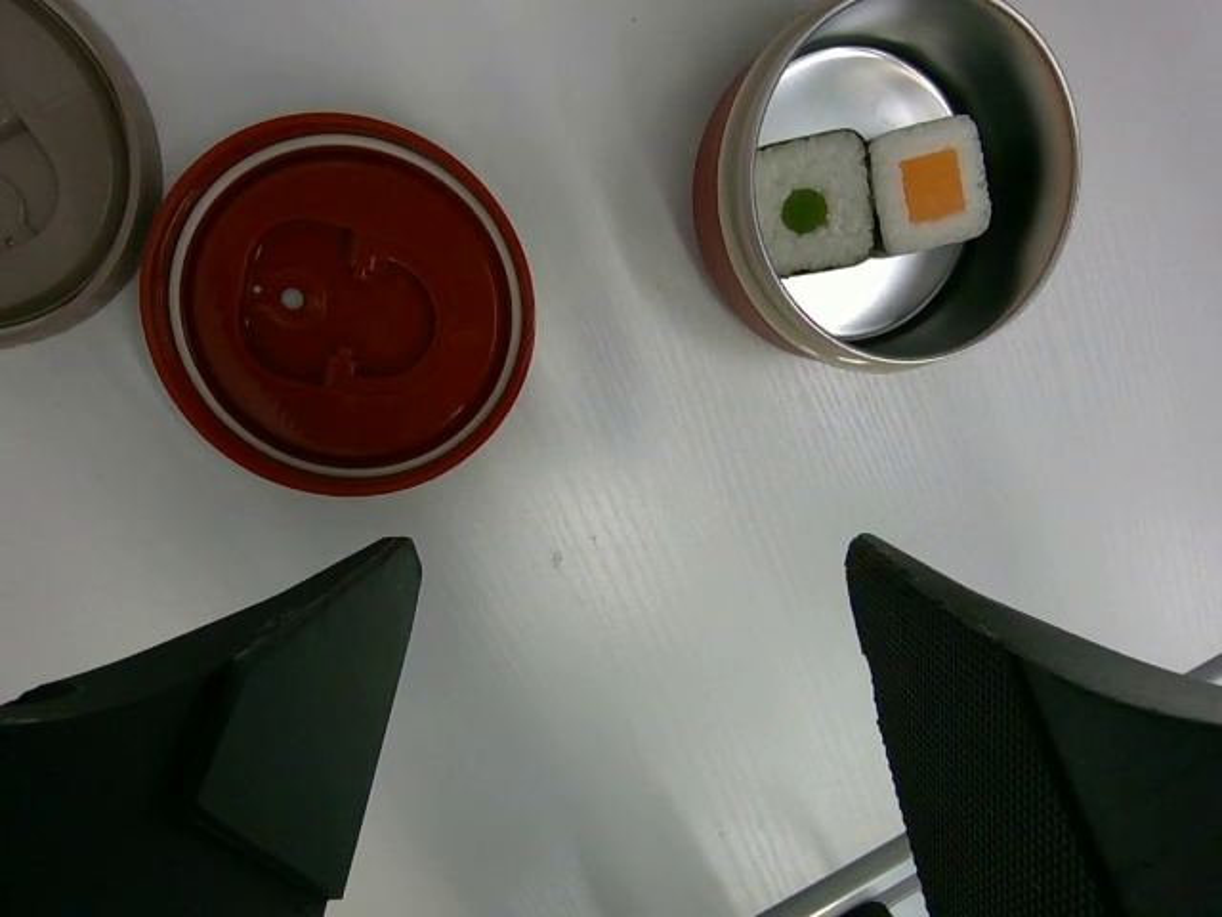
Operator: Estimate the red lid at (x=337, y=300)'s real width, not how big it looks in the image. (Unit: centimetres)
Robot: 11.7 cm.
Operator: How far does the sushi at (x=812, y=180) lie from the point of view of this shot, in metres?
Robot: 0.230 m.
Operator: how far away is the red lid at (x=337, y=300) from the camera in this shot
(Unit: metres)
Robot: 0.239 m.
